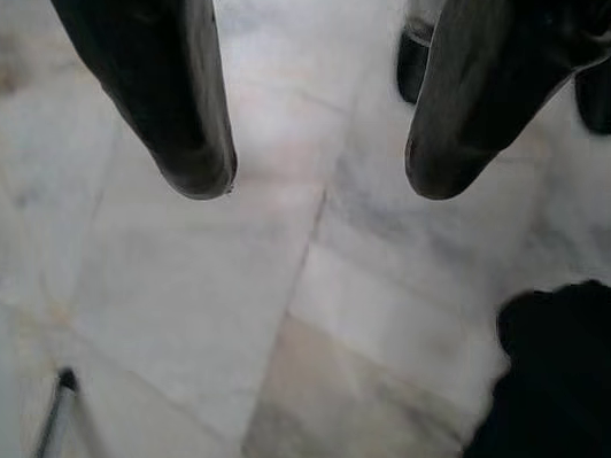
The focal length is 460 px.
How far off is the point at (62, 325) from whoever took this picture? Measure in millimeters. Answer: 720 mm
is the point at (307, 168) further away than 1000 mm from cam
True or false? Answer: false
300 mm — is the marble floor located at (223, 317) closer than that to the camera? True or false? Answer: false
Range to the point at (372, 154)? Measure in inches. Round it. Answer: 25 in
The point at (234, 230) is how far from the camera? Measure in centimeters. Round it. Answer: 67 cm
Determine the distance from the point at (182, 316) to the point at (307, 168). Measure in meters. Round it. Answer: 0.29 m
